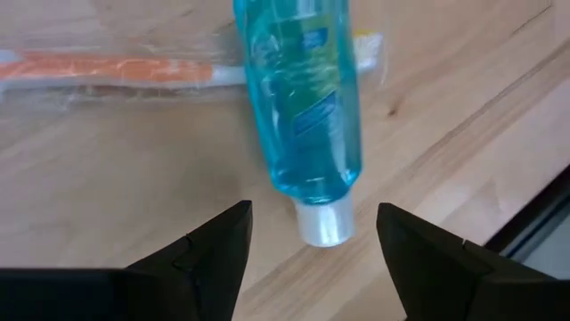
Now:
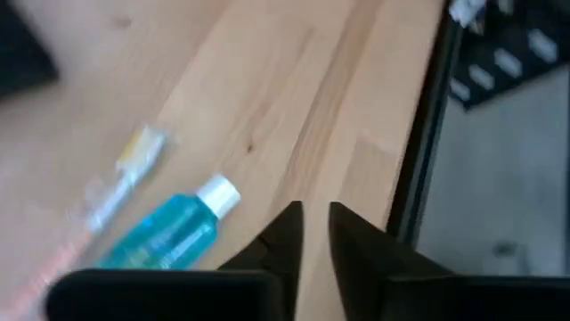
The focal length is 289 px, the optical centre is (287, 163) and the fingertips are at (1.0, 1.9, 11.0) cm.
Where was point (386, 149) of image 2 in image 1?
[502, 209]
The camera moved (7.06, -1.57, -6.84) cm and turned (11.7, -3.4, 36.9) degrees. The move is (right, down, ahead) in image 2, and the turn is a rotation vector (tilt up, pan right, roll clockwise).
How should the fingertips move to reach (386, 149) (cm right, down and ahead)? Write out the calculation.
Match in image 1: (502, 209)
Lens distortion: small
With the camera's turn undone = (502, 209) rotated by (-11.7, 3.4, -36.9) degrees = (532, 117)
Shift in x = 532 - 386 = 146 px
Pixels from centre = 532 - 287 = 245 px
Depth = (focal length · move right - pixels from centre · move ahead) / shift = (289 · 7.06 - 245 · (-6.84)) / 146 = (2040.34 - (-1675.8)) / 146 = 3716.14 / 146 = 25.5 cm
Right of the camera = (x - centre x) · depth / focal length = (386 - 287) · 25.5 / 289 = 8.7 cm
Down from the camera = (y - centre y) · depth / focal length = (149 - 163) · 25.5 / 289 = -1.2 cm
Offset = (right, down, depth) - fingertips = (8.7, -1.2, 25.5) - (1.0, 1.9, 11.0) = (7.7, -3.1, 14.5) cm
If I closed now, would that point be between the fingertips? no
